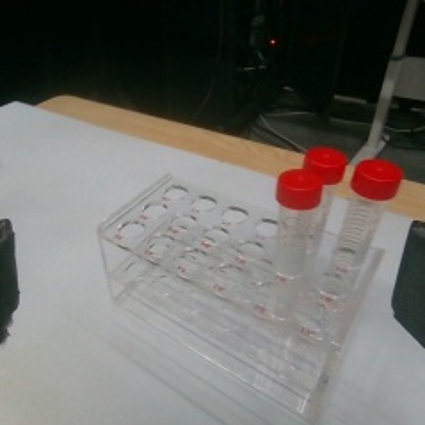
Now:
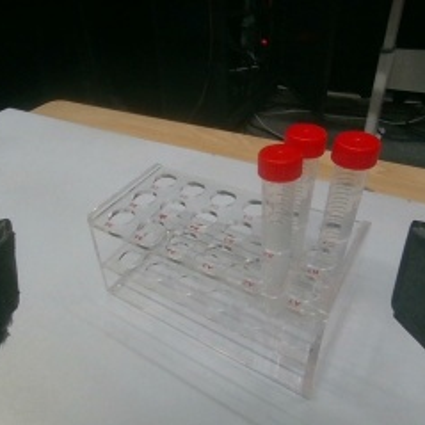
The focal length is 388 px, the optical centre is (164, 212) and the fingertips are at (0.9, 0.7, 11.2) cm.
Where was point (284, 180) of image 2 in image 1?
[303, 208]
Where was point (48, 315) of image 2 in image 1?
[51, 322]
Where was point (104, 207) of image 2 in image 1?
[114, 217]
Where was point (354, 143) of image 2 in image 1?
[376, 173]
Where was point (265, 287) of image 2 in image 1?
[276, 310]
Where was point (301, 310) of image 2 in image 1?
[313, 340]
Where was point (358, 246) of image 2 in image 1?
[372, 274]
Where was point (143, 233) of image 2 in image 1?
[153, 248]
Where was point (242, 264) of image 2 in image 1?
[254, 286]
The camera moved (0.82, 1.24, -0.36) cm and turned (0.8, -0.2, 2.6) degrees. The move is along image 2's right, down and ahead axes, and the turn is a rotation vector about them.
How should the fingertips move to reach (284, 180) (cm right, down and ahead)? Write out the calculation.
In image 1: (303, 208)
Lens distortion: small
Corrected for the turn = (303, 208) rotated by (-0.8, 0.2, -2.6) degrees = (304, 207)
Shift in y = 207 - 180 = 27 px
Pixels from centre = 207 - 212 = -5 px
Depth = (focal length * move down - pixels from centre * move ahead) / shift = (388 * 1.24 - (-5) * (-0.36)) / 27 = (481.12 - 1.8) / 27 = 479.32 / 27 = 17.8 cm
Right of the camera = (x - centre x) * depth / focal length = (284 - 164) * 17.8 / 388 = 5.5 cm
Down from the camera = (y - centre y) * depth / focal length = (180 - 212) * 17.8 / 388 = -1.5 cm
From the fingertips = (right, down, depth) - fingertips = (5.5, -1.5, 17.8) - (0.9, 0.7, 11.2) = (4.6, -2.2, 6.6) cm
Would the fingertips close on that exact spot? no
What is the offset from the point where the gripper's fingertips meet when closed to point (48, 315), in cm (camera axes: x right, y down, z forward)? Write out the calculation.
In image 1: (51, 322)
Lens distortion: small
Corrected for the turn = (51, 322) rotated by (-0.8, 0.2, -2.6) degrees = (57, 333)
Shift in y = 333 - 315 = 18 px
Pixels from centre = 333 - 212 = 121 px
Depth = (focal length * move down - pixels from centre * move ahead) / shift = (388 * 1.24 - 121 * (-0.36)) / 18 = (481.12 - (-43.56)) / 18 = 524.68 / 18 = 29.1 cm
Right of the camera = (x - centre x) * depth / focal length = (48 - 164) * 29.1 / 388 = -8.7 cm
Down from the camera = (y - centre y) * depth / focal length = (315 - 212) * 29.1 / 388 = 7.7 cm
From the fingertips = (right, down, depth) - fingertips = (-8.7, 7.7, 29.1) - (0.9, 0.7, 11.2) = (-9.6, 7.0, 17.9) cm
Would the fingertips close on that exact spot? no
